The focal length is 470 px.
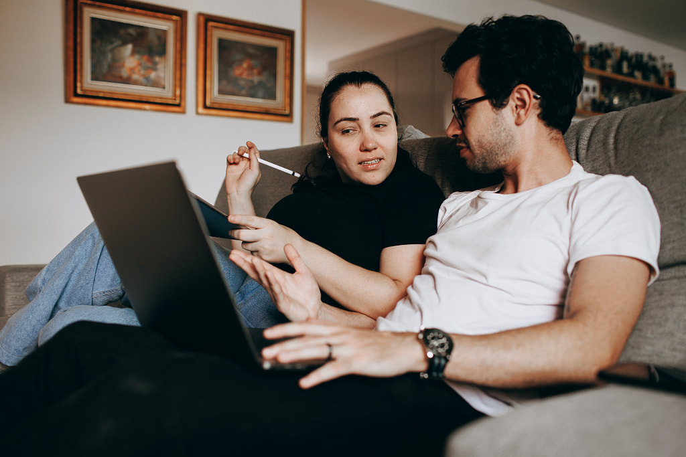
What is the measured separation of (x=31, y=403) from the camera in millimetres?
760

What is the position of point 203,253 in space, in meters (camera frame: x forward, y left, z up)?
(0.62, 0.18, -0.03)

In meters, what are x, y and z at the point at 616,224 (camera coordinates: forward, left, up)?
(0.77, -0.45, 0.01)

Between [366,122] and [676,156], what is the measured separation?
0.76 m

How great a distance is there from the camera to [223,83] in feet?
10.9

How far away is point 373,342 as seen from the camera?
706 millimetres

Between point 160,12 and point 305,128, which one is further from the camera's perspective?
point 305,128

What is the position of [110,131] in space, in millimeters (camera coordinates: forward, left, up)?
(2973, 1481, 618)

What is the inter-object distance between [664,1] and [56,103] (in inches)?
218

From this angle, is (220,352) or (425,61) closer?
(220,352)

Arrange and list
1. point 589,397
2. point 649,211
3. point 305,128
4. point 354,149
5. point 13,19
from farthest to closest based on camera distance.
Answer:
1. point 305,128
2. point 13,19
3. point 354,149
4. point 649,211
5. point 589,397

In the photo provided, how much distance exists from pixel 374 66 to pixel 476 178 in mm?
5229

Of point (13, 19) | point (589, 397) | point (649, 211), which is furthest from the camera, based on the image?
point (13, 19)

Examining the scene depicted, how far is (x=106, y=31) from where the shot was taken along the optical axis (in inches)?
115

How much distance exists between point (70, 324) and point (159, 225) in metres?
0.40

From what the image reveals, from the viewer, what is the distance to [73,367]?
2.66 ft

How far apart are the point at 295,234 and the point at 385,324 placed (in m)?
0.32

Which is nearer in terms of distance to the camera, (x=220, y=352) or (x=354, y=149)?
(x=220, y=352)

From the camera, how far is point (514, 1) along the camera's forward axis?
455 centimetres

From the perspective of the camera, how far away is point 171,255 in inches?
27.2

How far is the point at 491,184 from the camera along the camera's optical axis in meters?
1.26

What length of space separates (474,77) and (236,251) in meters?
0.66

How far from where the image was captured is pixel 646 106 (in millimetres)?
986
